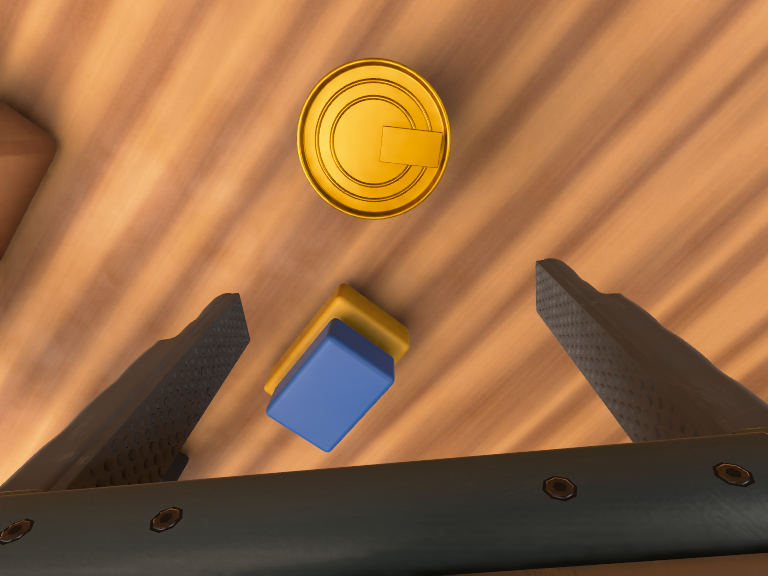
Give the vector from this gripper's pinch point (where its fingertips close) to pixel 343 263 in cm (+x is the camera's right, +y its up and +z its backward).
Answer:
(-2.9, 2.3, -11.1)

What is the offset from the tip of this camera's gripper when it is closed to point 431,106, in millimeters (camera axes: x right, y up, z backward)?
(17, 78, 23)

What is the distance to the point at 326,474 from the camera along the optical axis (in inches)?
2.99

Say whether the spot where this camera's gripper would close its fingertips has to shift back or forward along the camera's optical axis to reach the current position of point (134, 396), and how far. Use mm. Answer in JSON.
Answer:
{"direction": "back", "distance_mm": 78}

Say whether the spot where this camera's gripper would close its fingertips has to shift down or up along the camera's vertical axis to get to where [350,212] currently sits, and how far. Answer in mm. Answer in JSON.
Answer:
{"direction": "up", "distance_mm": 38}

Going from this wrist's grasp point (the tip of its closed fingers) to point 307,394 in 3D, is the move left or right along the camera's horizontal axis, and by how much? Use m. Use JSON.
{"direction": "left", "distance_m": 0.047}

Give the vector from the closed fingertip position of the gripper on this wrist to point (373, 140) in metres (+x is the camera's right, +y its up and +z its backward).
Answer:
(-0.006, 0.066, 0.018)

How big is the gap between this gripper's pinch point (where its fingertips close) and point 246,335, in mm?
65

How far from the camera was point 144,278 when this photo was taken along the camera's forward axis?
32.5cm

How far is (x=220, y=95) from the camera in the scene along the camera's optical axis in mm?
284

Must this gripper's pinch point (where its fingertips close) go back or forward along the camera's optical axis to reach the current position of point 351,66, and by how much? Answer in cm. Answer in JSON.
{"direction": "back", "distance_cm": 3.0}

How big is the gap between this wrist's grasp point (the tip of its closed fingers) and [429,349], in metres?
0.142

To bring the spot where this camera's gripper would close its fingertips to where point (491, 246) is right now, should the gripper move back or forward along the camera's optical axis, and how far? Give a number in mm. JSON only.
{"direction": "forward", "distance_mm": 105}

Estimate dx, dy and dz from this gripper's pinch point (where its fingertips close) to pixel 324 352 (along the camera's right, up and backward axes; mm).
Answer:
(-36, -31, -63)

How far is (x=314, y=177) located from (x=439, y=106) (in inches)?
2.26

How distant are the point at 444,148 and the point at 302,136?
57 millimetres

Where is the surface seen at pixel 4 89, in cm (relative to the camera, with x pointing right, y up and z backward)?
(-22.9, 12.0, -28.4)

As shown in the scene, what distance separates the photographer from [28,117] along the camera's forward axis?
0.950ft

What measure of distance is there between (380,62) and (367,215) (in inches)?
2.30

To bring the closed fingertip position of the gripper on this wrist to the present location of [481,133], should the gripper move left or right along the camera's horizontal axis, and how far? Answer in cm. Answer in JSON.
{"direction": "right", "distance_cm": 5.8}
